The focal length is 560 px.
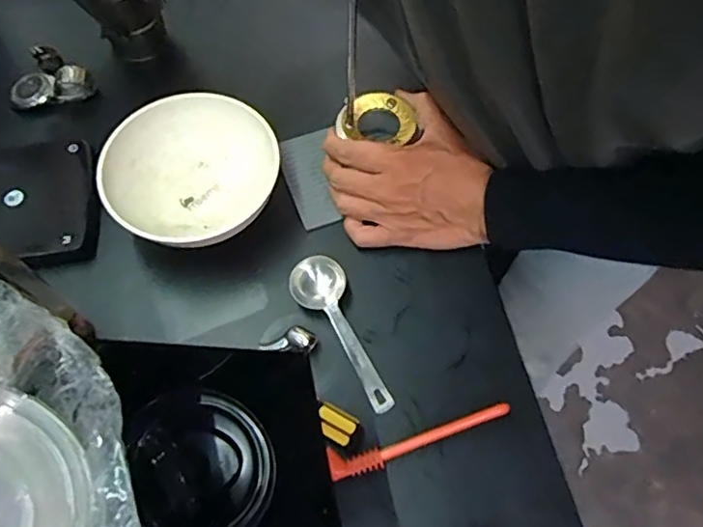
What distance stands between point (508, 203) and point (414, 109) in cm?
12.0

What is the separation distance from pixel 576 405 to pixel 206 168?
3.943ft

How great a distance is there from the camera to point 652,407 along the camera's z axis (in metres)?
1.38

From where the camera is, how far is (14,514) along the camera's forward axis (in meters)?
0.20

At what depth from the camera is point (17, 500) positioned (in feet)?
0.67

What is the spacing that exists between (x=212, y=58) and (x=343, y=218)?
24.8 cm

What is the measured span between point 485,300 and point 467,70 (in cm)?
19.3

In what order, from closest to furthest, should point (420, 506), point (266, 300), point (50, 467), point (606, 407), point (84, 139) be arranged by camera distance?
1. point (50, 467)
2. point (420, 506)
3. point (266, 300)
4. point (84, 139)
5. point (606, 407)

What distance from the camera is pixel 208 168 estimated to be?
51.2 centimetres

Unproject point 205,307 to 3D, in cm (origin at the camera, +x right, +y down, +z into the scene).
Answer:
(-12.1, 3.6, 46.3)

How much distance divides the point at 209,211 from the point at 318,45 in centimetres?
23.1

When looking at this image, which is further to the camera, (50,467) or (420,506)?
(420,506)

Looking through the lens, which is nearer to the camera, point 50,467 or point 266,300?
point 50,467

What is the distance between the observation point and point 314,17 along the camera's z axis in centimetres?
61.2

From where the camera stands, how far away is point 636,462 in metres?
1.32

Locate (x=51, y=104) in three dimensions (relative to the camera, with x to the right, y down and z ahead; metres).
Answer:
(-0.289, -0.153, 0.543)

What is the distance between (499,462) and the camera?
40.3 cm

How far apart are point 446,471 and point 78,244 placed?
1.142 feet

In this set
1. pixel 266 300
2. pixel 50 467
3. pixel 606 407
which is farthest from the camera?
pixel 606 407

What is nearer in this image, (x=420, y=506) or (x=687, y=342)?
(x=420, y=506)

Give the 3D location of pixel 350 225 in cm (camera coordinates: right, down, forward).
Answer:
(-0.1, -3.3, 48.3)

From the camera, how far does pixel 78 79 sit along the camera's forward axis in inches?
21.35

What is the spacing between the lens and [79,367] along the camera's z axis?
21.2 cm
